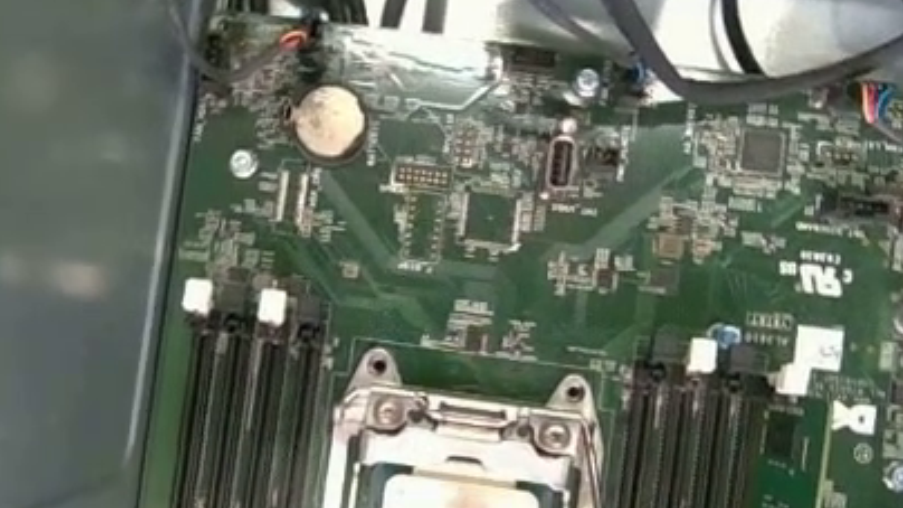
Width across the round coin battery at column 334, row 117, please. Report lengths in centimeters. The breadth of the round coin battery at column 334, row 117 is about 1.9 cm.
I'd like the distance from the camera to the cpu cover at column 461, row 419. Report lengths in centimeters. The range from the camera to the cpu cover at column 461, row 419 is 24.4 cm.
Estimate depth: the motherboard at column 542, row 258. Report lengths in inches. Relative to the camera, the motherboard at column 542, row 258 sits at a depth of 9.9 in.
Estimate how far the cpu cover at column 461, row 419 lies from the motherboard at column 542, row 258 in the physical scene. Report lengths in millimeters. Taking depth into account, the motherboard at column 542, row 258 and the cpu cover at column 461, row 419 are 51 mm apart.
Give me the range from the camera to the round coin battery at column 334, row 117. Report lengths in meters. From the viewpoint of this photo, the round coin battery at column 334, row 117 is 0.249 m away.
